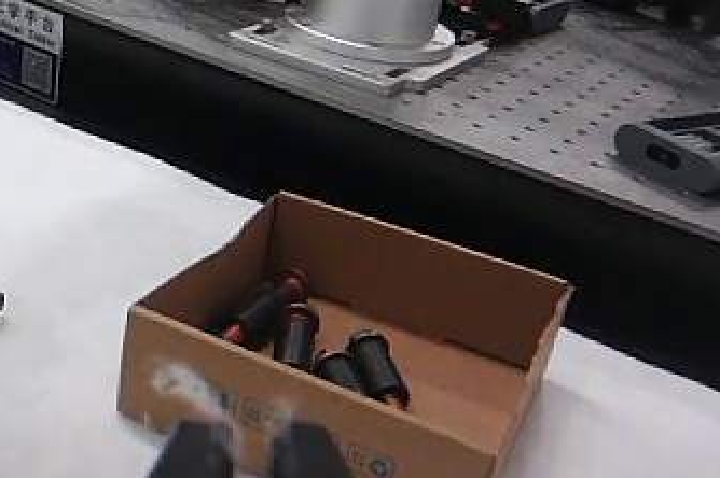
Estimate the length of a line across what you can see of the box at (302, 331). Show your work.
Real size ≈ 16.2 cm
Endpoints: (175, 276), (518, 424)
Size in pixels = √((518 - 175)² + (424 - 276)²) = 374 px
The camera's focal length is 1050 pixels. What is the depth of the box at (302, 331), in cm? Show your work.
Distance from the camera = focal length · real size / size in pixels = 1050 · 16.2 / 374 = 45.5 cm
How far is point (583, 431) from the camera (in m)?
0.461
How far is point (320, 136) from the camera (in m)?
0.651
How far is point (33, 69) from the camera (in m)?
0.780
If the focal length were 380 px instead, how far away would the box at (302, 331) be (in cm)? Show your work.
Distance from the camera = focal length · real size / size in pixels = 380 · 16.2 / 374 = 16.5 cm
